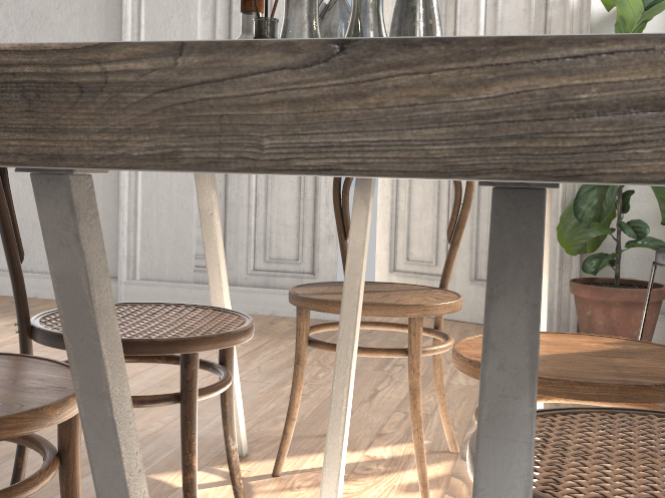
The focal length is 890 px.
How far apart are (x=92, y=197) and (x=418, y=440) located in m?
1.47

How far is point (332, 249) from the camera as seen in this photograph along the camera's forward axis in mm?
4555

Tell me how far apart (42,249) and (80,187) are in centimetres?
443

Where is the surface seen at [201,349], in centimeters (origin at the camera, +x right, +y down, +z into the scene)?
(-24, 18, 160)

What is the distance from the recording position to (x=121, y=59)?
7.9 inches

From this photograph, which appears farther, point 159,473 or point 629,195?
point 629,195

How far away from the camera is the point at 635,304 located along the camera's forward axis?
368 centimetres

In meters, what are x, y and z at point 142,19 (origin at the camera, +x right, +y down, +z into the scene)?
(-1.01, -1.23, 4.68)

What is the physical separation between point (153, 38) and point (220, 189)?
885 millimetres

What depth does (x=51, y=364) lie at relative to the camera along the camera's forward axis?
134 cm

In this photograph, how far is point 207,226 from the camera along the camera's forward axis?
6.75 ft

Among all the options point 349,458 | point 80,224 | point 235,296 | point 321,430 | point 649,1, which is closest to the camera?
point 80,224

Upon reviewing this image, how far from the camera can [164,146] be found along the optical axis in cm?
20

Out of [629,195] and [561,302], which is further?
[561,302]

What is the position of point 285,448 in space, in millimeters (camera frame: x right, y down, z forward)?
(-116, 488, 2193)

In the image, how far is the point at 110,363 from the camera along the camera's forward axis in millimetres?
807

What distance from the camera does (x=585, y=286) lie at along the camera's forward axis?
12.3 ft

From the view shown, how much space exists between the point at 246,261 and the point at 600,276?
1766 mm

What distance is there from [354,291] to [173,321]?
37cm

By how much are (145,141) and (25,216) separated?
16.5 ft

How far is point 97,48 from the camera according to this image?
20 cm

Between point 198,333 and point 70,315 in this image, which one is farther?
point 198,333

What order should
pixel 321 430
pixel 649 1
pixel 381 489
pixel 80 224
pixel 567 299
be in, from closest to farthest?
pixel 80 224, pixel 381 489, pixel 321 430, pixel 649 1, pixel 567 299
